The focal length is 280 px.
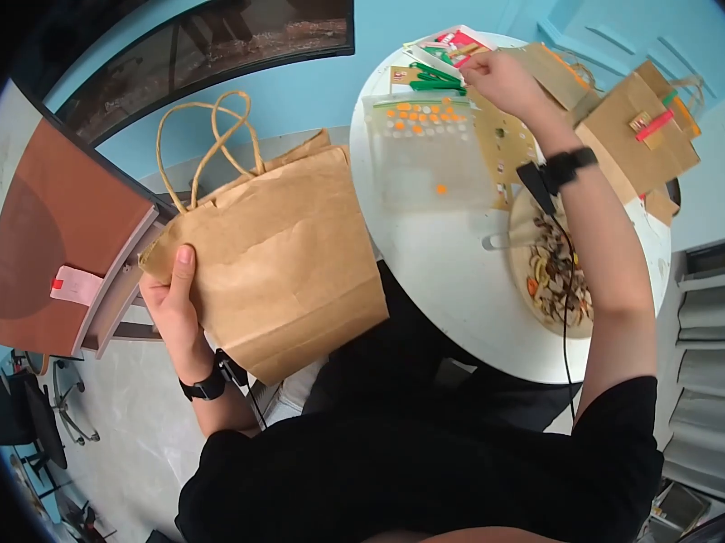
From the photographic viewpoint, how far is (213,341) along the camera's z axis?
323mm

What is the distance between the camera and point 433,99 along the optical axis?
429 millimetres

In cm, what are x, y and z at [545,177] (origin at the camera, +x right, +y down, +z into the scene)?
(20.4, -10.9, 25.1)

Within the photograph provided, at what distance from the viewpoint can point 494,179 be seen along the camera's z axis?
1.374 ft

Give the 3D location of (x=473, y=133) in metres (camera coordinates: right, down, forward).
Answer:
(0.192, -0.248, 0.422)

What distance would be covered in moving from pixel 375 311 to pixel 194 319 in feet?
0.733

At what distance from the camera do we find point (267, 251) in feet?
0.796

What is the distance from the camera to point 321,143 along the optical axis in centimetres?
20.8

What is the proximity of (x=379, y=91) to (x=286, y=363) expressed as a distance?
499 mm

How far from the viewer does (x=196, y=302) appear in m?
0.250

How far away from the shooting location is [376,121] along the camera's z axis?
433mm

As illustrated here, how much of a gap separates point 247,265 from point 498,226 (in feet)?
1.216

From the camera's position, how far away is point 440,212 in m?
0.412

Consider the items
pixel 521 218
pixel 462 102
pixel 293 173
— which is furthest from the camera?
pixel 462 102

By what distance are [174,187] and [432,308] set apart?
1.182 meters

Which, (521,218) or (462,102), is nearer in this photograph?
(521,218)

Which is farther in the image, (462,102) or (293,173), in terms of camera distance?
(462,102)

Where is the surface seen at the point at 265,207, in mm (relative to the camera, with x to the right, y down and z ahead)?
(-79, -51, 213)

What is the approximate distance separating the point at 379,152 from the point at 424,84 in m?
0.189

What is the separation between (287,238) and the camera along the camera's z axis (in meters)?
0.242

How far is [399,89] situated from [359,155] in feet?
0.581

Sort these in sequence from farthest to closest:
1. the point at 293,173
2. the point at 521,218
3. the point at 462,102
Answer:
the point at 462,102 → the point at 521,218 → the point at 293,173

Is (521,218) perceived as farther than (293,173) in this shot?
Yes
